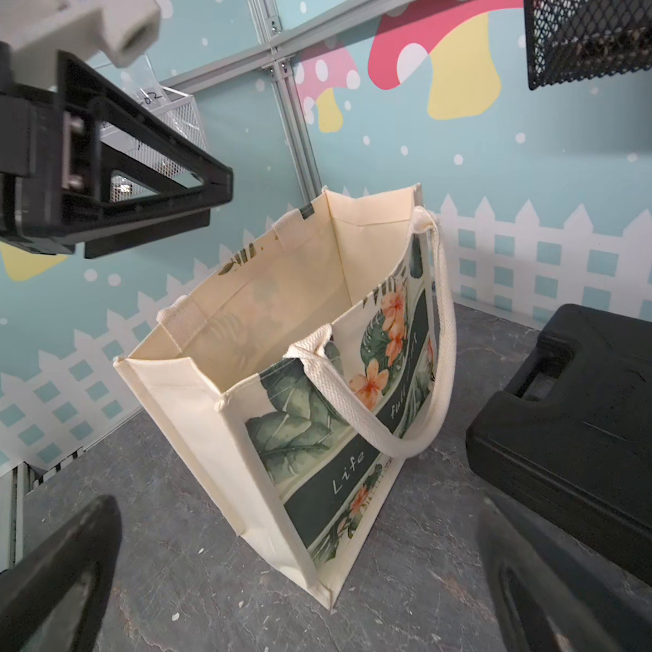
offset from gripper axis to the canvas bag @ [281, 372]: left: 0.5 in, then down: 1.6 in
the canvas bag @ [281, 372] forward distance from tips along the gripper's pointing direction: 4.9 in
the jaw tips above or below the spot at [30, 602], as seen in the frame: above
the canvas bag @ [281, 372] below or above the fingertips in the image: above
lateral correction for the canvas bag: left: 0.5 in
